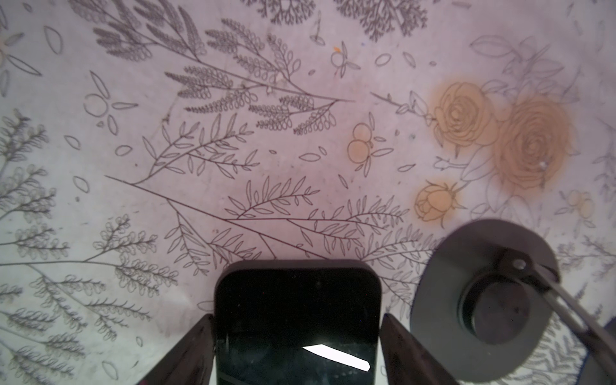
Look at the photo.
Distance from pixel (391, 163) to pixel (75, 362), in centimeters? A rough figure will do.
16

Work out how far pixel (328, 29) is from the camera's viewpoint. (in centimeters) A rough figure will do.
9

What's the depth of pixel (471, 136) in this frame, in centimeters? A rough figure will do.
10

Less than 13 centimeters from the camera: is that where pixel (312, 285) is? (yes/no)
yes

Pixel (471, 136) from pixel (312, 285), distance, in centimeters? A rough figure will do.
10

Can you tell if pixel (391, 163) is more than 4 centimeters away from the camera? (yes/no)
yes

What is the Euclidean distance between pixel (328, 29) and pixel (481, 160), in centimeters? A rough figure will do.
9

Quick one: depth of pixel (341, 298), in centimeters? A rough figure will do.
9

